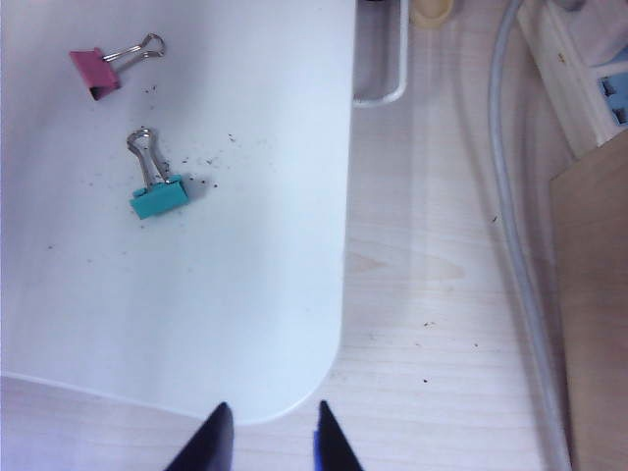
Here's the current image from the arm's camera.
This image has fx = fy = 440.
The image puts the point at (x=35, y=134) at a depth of 24.0 cm.
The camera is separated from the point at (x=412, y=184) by 30.3 cm.
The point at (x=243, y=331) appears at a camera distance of 22.0 cm.
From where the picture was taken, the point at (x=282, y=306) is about 22.3 cm away.
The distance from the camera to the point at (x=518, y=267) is 29.2 cm.
